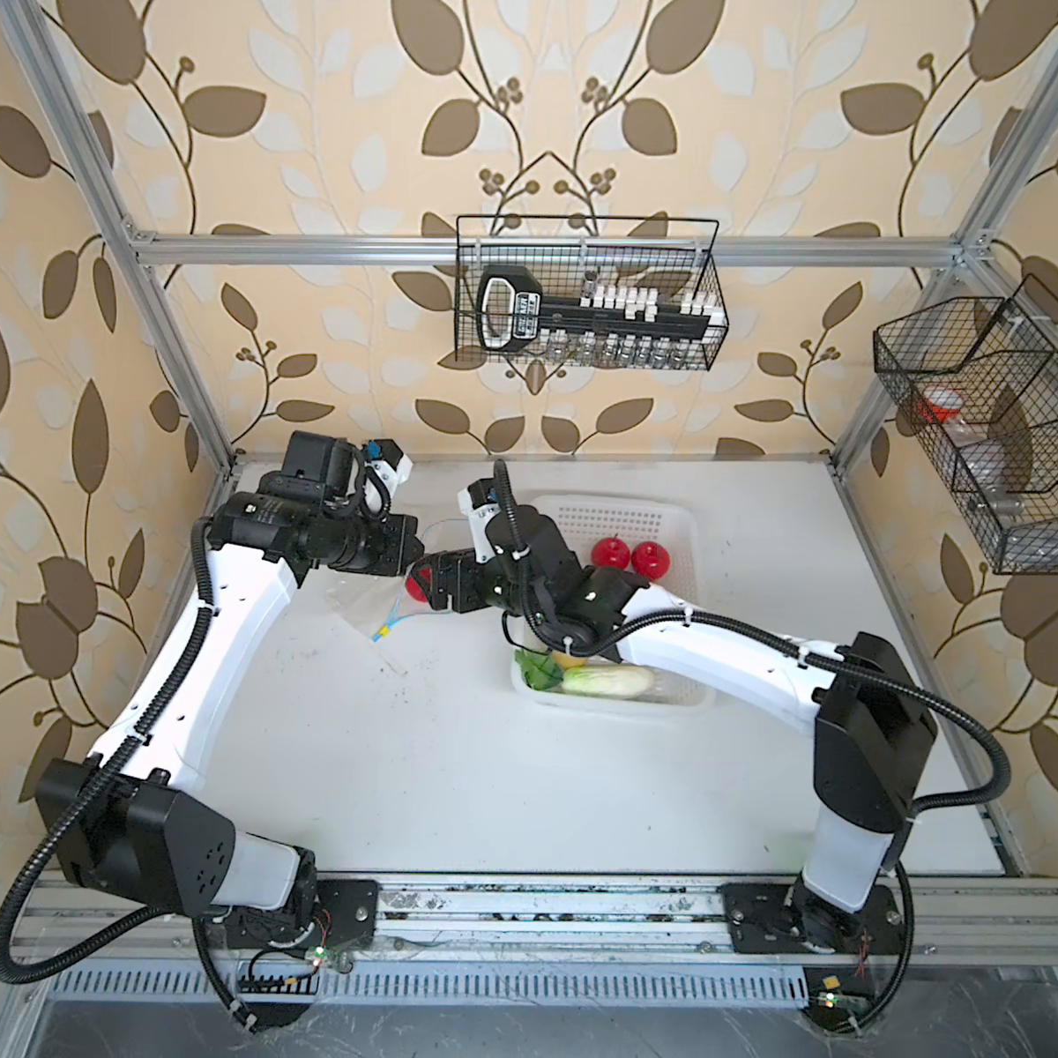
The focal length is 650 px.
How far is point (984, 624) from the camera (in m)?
0.920
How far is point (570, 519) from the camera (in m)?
1.039
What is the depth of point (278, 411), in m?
1.185
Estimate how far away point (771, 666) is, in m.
0.502
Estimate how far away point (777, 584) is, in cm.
104.6
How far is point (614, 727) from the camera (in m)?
0.895
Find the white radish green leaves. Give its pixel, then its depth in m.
(539, 673), 0.876 m
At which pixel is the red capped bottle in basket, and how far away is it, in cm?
(942, 404), 81.6 cm
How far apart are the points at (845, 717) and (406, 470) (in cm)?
48.0
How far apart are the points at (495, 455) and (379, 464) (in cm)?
59.0
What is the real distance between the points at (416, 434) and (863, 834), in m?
0.929
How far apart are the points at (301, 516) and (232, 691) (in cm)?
14.4
